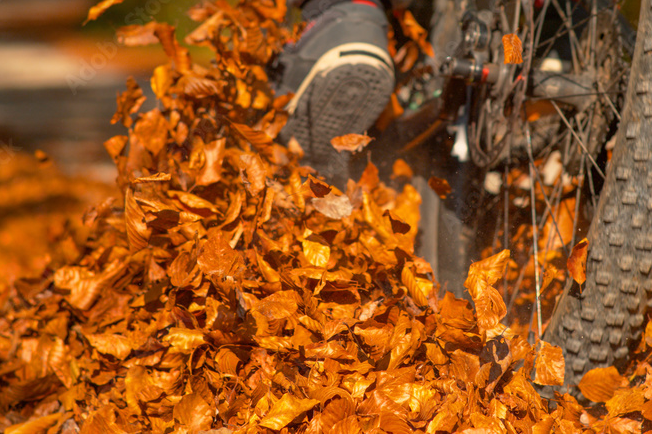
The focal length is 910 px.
How far is the cyclist's shoe near (335, 82) to point (477, 192) in centimeters? Tell me briefly. Answer: About 16.5 centimeters.
Distance from point (574, 313) to point (628, 310) in centimeters? Tell me briefly. Answer: Straight line: 4.4 centimeters.
At what distance from the camera does the cyclist's shoe near (335, 82) appear in centimeters? Tell me briefly. Answer: Looks like 81.5 centimeters.
Along the viewing direction, how far away is point (424, 166) in centimeters? Tell me briefly. Answer: I'd say 84.7 centimeters.
